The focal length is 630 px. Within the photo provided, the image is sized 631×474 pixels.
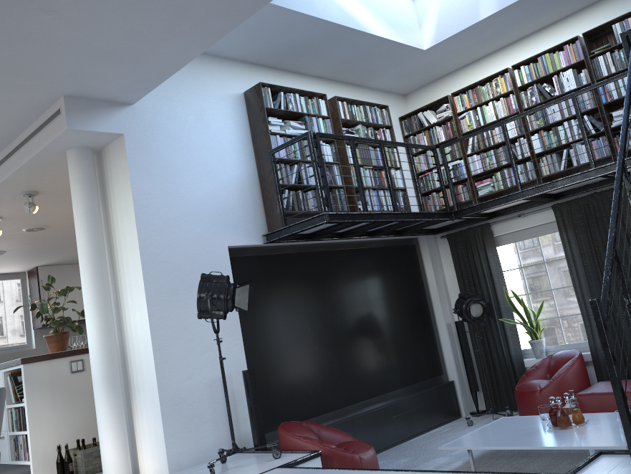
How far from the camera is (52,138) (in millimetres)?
5651

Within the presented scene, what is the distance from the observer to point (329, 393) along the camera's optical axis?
7.01 m

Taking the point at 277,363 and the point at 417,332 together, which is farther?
the point at 417,332

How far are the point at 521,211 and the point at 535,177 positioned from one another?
590 millimetres

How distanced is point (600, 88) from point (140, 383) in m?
5.71

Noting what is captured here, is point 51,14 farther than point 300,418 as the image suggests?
No

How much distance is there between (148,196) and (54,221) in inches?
136

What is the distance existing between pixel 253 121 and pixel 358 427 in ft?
11.6

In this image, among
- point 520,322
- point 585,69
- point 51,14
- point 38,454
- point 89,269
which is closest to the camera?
point 51,14

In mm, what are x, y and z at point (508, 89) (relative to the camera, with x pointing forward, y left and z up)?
(7781, -2394, 1832)

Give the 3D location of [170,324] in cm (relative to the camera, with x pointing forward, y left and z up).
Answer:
(571, 129, -78)

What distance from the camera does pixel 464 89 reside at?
27.0 feet

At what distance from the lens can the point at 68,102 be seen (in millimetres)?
5500

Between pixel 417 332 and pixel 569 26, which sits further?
pixel 417 332

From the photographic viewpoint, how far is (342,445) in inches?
221

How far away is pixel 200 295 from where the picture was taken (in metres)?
5.21

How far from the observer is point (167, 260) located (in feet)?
19.2

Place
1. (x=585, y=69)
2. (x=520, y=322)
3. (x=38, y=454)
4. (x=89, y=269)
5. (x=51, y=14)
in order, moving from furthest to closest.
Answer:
(x=520, y=322) → (x=585, y=69) → (x=38, y=454) → (x=89, y=269) → (x=51, y=14)

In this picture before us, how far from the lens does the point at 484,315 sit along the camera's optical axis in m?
8.29

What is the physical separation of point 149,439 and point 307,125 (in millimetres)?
3648

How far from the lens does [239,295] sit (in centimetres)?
524

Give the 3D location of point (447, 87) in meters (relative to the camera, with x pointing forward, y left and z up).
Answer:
(8.70, -1.83, 2.08)

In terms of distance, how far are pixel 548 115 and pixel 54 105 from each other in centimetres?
497
